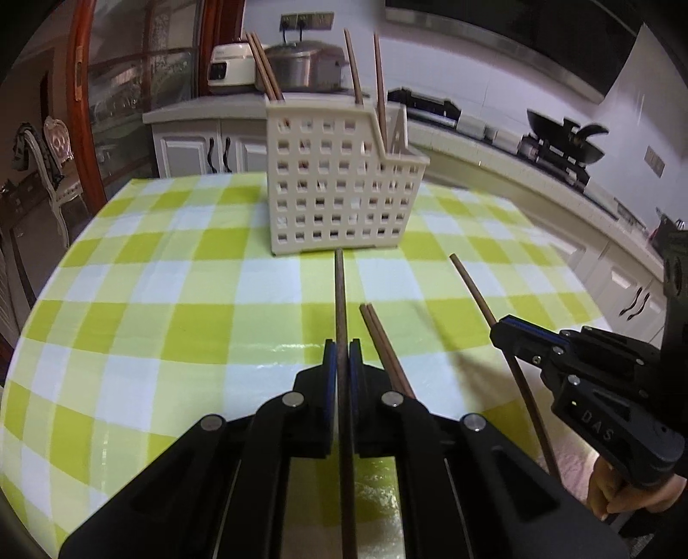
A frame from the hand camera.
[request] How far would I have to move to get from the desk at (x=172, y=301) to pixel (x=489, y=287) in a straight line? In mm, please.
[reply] 326 millimetres.
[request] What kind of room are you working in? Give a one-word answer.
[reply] Kitchen
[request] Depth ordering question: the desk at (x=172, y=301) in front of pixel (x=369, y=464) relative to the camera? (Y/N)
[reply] N.
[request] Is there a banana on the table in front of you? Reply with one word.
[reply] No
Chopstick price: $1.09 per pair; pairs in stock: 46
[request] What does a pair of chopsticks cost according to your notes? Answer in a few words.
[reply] $1.09 per pair
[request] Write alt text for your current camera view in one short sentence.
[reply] A black gripper holds a chopstick in front of a white perforated basket on a checkered tablecloth.
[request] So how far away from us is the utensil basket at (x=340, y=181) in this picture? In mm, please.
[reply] 217 millimetres.
